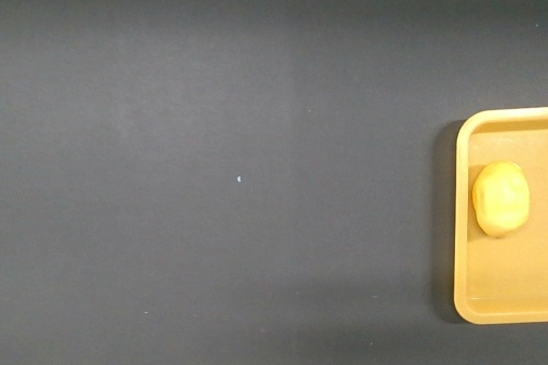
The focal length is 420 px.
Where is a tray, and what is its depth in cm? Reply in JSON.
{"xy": [523, 276], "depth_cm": 54.0}
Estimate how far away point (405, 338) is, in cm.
56.2
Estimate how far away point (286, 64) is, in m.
0.517
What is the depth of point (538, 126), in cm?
50.4
